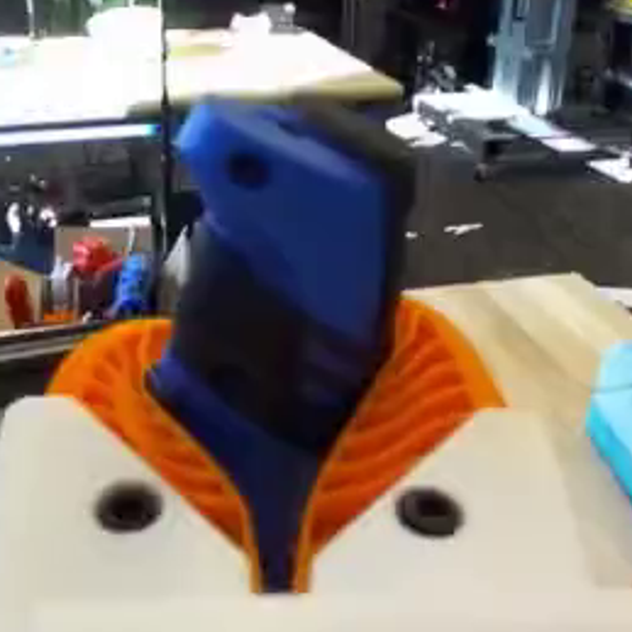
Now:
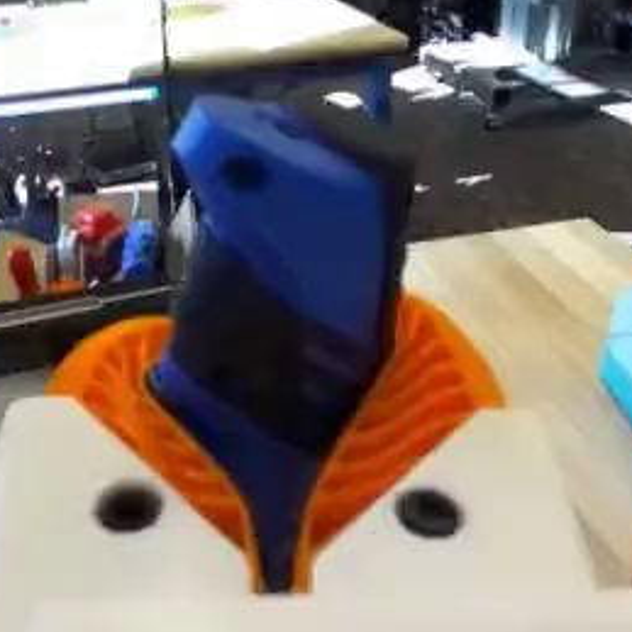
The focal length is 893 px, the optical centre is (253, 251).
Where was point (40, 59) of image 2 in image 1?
[40, 91]
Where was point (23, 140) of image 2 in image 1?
[17, 170]
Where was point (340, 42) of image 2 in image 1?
[335, 87]
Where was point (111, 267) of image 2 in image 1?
[104, 300]
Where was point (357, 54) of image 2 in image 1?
[352, 99]
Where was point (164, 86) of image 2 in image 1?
[161, 124]
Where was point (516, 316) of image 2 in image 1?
[504, 366]
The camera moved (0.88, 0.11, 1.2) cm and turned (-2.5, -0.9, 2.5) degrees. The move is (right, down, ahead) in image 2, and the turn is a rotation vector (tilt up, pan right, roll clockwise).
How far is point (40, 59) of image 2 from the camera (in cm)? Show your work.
Same point in image 1: (40, 91)
Lens distortion: small
With the camera's turn undone = (40, 91) rotated by (2.5, 0.9, -2.5) degrees = (45, 60)
Shift in x = 45 - 40 = 5 px, too small to triangulate
Estimated depth ≈ 211.1 cm
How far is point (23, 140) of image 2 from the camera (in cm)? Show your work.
Same point in image 1: (17, 170)
Lens distortion: small
With the camera's turn undone = (17, 170) rotated by (2.5, 0.9, -2.5) degrees = (27, 141)
Shift in x = 27 - 23 = 4 px, too small to triangulate
Estimated depth ≈ 270.9 cm
